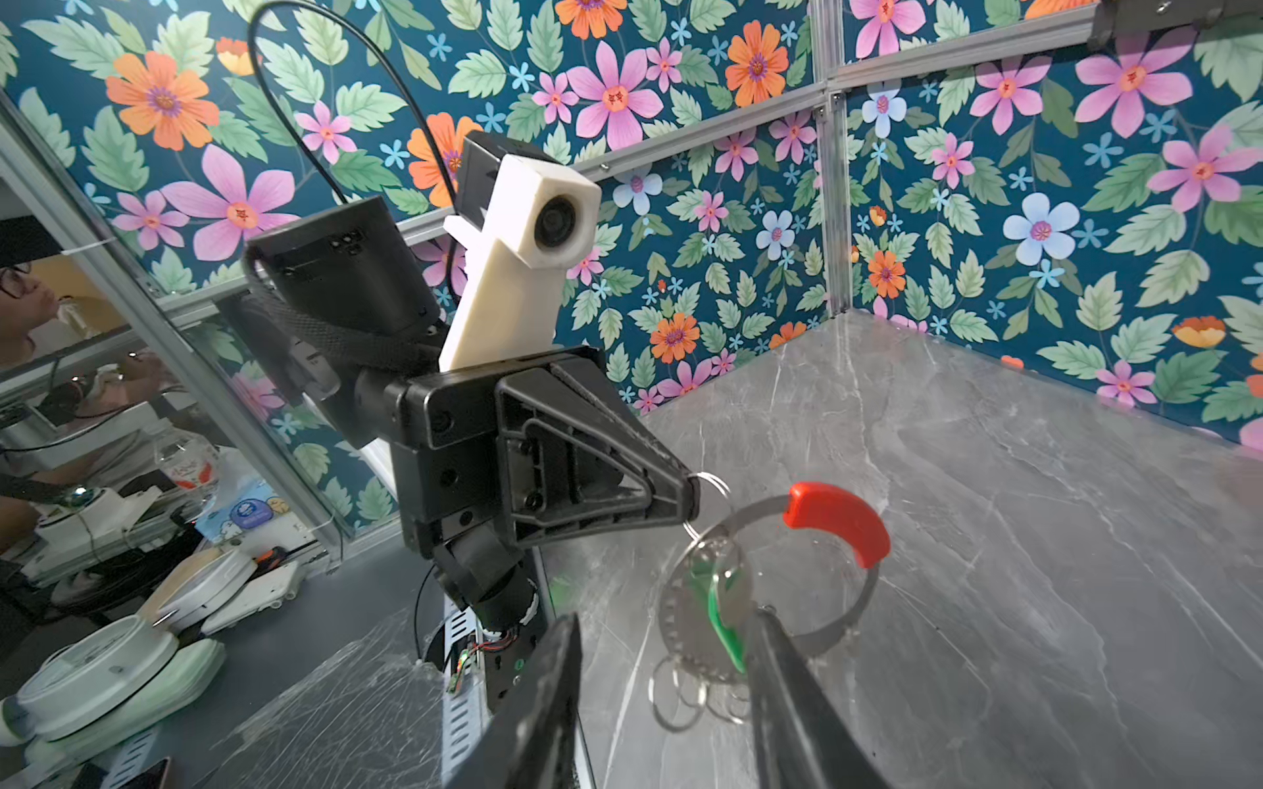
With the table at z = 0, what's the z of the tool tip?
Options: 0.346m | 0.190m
0.346m
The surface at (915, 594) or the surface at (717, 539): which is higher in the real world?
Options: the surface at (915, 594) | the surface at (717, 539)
the surface at (717, 539)
